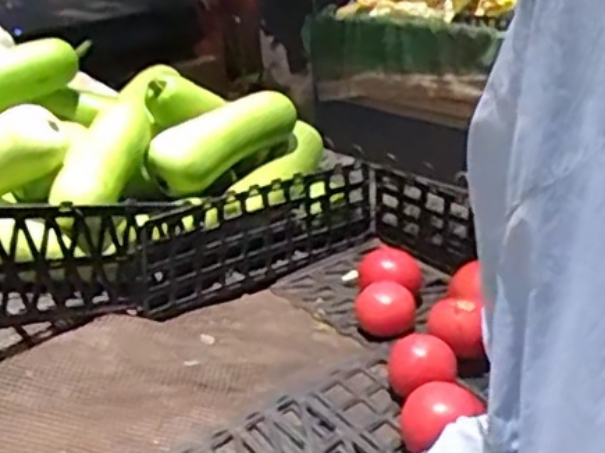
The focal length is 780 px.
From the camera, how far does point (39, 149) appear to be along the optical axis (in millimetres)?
764

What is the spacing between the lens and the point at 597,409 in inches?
8.47

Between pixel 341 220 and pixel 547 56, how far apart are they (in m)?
0.80

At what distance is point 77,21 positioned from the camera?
239.8 centimetres

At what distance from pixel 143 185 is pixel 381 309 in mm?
323

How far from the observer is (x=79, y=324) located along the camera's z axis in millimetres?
740

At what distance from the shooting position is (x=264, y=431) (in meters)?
0.69

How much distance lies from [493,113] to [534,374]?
0.378ft

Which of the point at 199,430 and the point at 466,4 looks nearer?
the point at 199,430

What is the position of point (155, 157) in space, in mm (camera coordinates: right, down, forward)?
(-169, -79, 897)

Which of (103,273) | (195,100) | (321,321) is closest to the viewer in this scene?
(103,273)

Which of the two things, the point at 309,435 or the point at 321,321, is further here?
the point at 321,321

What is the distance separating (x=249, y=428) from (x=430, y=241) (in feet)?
1.34

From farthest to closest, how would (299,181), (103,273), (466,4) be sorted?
(466,4) → (299,181) → (103,273)

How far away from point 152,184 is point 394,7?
73.48 inches

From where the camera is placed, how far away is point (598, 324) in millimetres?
218

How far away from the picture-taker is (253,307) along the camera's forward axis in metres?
0.91

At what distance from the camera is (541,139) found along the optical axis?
25.2 cm

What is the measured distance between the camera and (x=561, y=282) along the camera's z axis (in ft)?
0.80

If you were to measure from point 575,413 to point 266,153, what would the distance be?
82.4 centimetres

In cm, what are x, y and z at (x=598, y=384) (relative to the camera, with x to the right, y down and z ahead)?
(8.1, 4.3, 21.6)

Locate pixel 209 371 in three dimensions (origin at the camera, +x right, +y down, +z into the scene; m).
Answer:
(-0.089, 0.138, 0.746)
